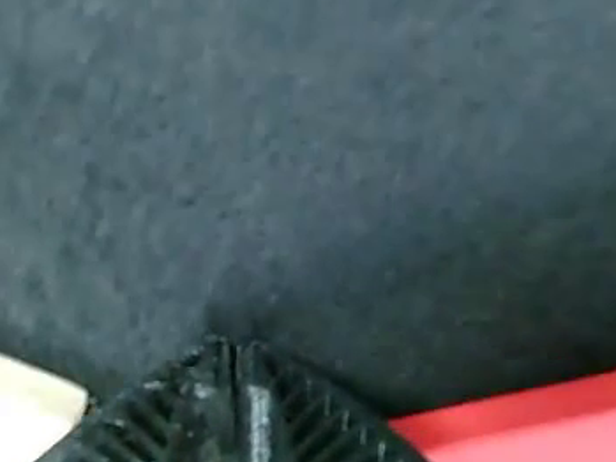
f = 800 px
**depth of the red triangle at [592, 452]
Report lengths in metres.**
0.109

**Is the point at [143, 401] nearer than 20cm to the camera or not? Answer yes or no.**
yes

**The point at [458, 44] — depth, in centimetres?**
9.4

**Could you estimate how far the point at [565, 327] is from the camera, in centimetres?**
11.1

